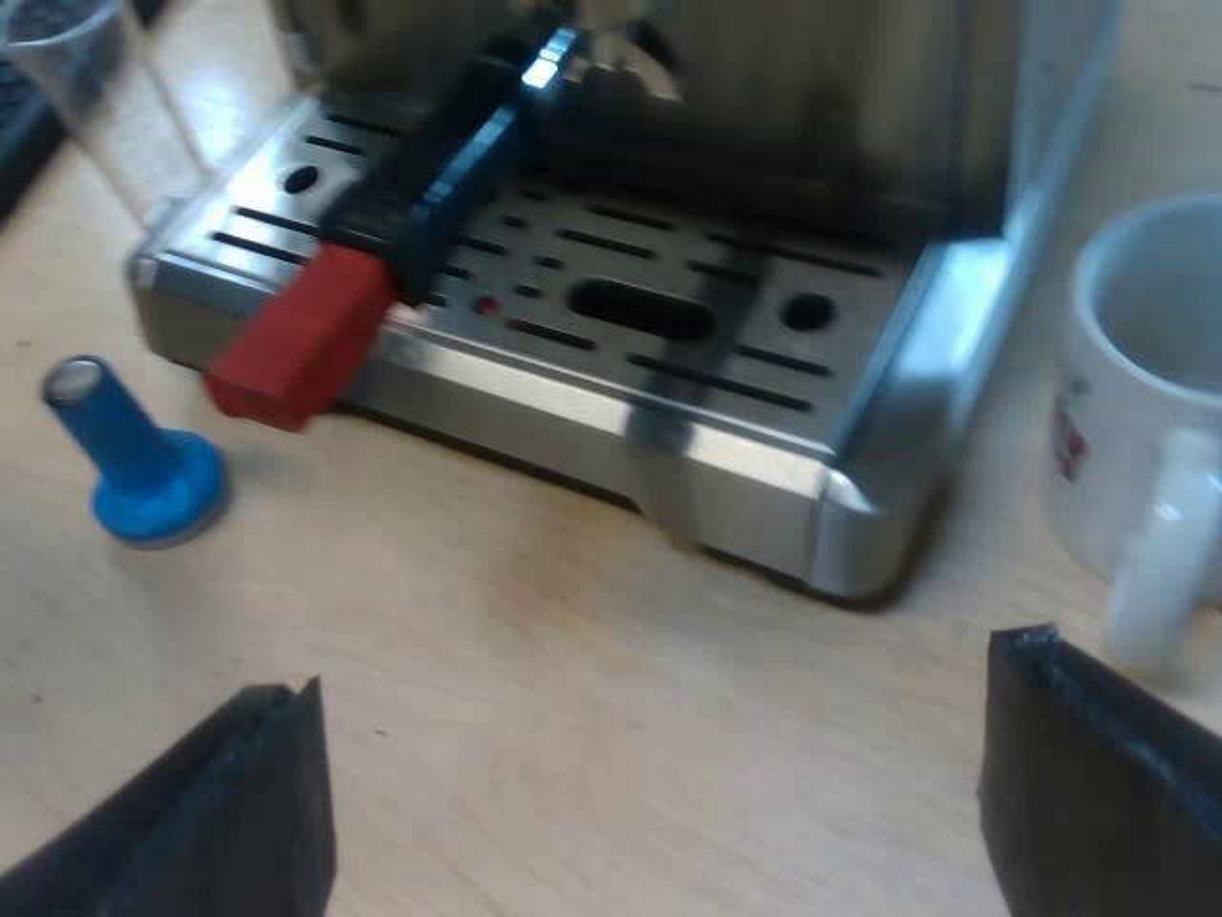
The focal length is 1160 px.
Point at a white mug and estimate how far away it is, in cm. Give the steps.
Position in the image: (1135, 476)
Endpoints: (1134, 213), (1134, 667)
Size in the image = 667 − 213 = 454 px
Physical size ≈ 13.2 cm
Distance from the camera = focal length × physical size ÷ size in the image = 1160 × 13.2 ÷ 454 = 33.7 cm
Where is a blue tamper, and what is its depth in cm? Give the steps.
Position in the image: (159, 491)
Endpoints: (44, 400), (207, 523)
Size in the image = √((207 − 44)² + (523 − 400)²) = 204 px
Physical size ≈ 7.4 cm
Distance from the camera = focal length × physical size ÷ size in the image = 1160 × 7.4 ÷ 204 = 42.1 cm
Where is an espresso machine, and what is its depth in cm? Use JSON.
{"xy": [722, 310], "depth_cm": 40.2}
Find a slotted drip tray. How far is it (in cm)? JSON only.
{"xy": [625, 291], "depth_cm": 41.7}
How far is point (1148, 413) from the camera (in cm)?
31.7
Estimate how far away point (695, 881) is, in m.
0.344
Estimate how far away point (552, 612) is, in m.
0.407
